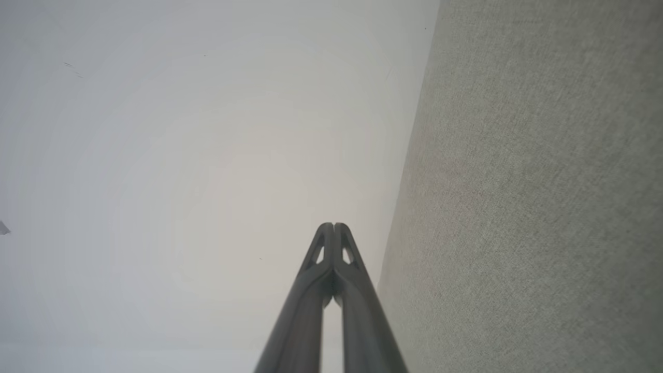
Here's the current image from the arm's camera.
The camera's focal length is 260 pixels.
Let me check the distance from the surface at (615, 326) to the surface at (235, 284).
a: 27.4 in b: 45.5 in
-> a
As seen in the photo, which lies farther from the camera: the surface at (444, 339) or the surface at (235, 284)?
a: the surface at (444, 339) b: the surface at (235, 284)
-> b
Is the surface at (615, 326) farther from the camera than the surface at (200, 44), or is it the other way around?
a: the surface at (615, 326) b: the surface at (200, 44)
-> b
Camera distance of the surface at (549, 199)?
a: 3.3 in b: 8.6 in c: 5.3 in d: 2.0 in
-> c
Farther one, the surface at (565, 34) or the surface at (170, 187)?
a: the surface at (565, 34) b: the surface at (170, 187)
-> b
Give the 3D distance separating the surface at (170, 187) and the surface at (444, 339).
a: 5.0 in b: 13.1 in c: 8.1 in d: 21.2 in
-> d
